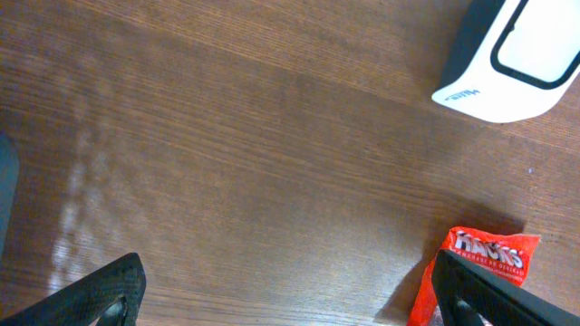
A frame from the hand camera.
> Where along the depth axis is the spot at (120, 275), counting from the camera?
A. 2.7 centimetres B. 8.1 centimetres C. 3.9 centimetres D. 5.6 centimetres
B
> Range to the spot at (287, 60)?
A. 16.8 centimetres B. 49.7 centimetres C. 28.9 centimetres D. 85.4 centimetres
C
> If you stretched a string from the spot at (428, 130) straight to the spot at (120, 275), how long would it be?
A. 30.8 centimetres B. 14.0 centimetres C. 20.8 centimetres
A
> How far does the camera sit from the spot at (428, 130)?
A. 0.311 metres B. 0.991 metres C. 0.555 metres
A
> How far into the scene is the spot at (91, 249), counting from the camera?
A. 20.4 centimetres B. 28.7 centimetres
B
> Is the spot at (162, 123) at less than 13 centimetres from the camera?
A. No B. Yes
A
